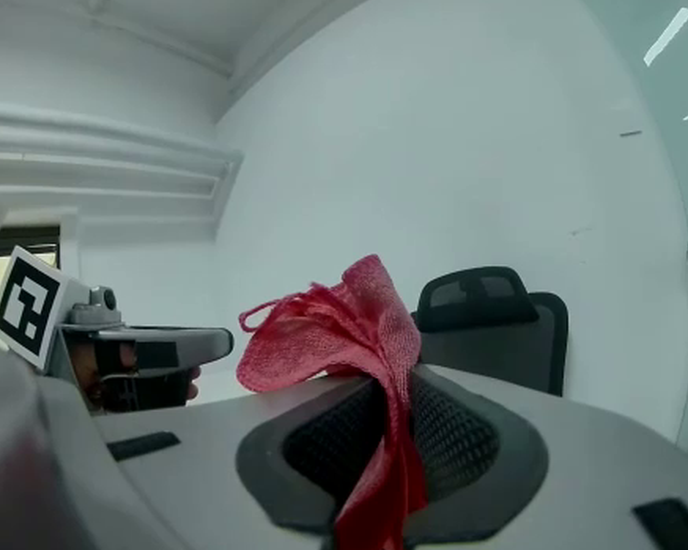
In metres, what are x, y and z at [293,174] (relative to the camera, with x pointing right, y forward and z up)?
(-0.278, 1.199, 0.517)

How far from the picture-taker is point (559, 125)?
0.47 meters

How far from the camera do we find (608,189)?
41.9 cm

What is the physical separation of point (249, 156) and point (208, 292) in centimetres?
100.2

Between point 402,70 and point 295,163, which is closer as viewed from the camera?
point 402,70

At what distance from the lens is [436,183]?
0.77 m

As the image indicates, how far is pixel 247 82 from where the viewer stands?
1592 mm

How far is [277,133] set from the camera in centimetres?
125.2

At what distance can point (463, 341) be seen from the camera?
2.260ft

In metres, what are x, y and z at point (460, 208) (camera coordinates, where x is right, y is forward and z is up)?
(0.399, 0.734, 0.229)

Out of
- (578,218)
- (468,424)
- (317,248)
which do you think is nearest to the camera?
(468,424)

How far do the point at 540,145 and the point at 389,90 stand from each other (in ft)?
2.15

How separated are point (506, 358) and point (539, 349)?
10.5 centimetres

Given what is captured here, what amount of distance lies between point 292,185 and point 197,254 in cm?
99.4

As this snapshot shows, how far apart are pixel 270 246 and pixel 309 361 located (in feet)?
4.39

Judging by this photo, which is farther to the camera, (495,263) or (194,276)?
(194,276)

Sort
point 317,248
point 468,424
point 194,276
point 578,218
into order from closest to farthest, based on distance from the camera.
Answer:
point 468,424, point 578,218, point 317,248, point 194,276

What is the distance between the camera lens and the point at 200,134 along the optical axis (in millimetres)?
1660

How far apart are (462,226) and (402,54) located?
2.659 ft

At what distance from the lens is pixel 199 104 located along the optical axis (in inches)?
64.20

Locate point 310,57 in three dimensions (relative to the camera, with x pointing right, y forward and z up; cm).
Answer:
(-25.9, 106.2, 120.8)

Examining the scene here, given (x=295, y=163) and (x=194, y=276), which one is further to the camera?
(x=194, y=276)

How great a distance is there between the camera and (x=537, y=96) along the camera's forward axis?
496 millimetres
